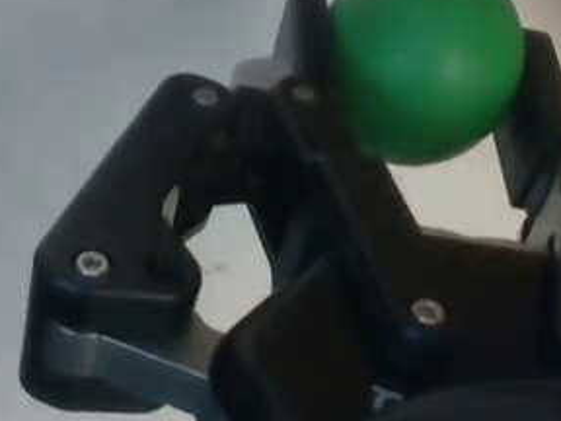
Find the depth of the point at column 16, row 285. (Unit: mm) approximately 410 millimetres
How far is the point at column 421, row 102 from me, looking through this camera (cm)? approximately 20.4 centimetres
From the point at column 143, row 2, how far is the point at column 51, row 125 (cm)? approximately 5.3 centimetres
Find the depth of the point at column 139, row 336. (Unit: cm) approximately 15.0 centimetres
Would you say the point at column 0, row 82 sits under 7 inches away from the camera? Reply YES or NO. NO
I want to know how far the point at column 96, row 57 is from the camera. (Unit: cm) approximately 35.3 centimetres
